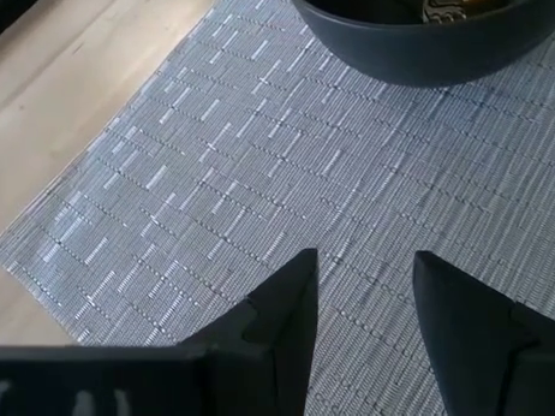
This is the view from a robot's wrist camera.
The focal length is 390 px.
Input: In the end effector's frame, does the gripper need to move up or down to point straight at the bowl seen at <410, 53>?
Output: up
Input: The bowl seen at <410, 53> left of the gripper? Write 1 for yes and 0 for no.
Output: 0
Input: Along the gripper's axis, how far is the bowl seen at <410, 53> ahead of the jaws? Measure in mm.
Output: 68 millimetres
